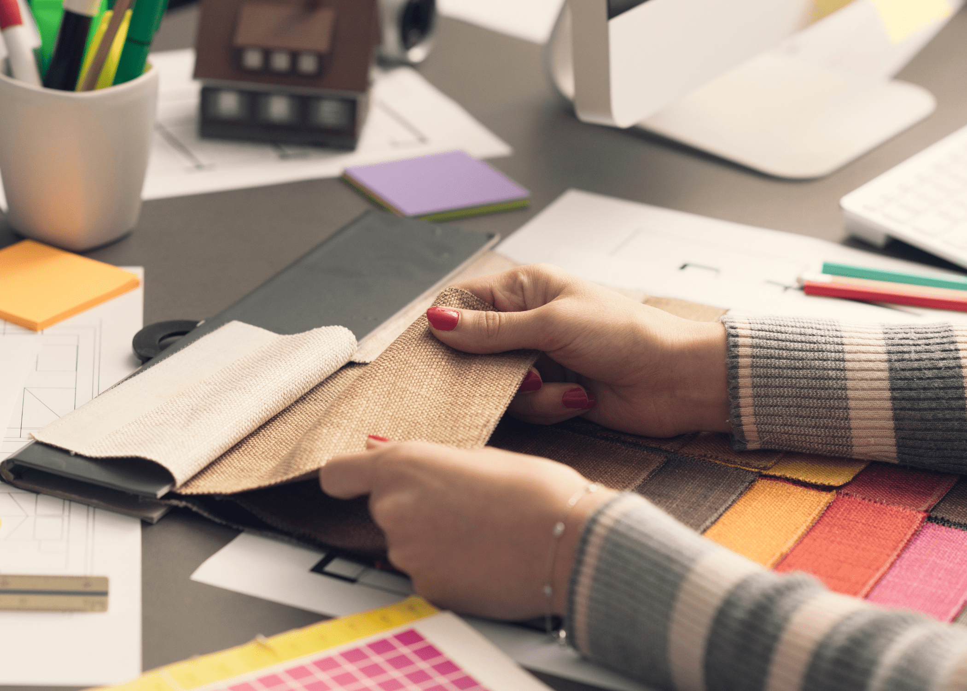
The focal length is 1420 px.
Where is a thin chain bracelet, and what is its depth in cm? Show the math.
Position in the image: (550, 561)
Endpoints: (548, 635), (575, 492)
Size in the image = √((575 − 548)² + (635 − 492)²) = 146 px
Actual size ≈ 6.5 cm
Distance from the camera = focal length × actual size ÷ size in the image = 1420 × 6.5 ÷ 146 = 63.2 cm
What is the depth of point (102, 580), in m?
0.645
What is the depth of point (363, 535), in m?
0.670
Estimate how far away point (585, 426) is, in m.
0.771
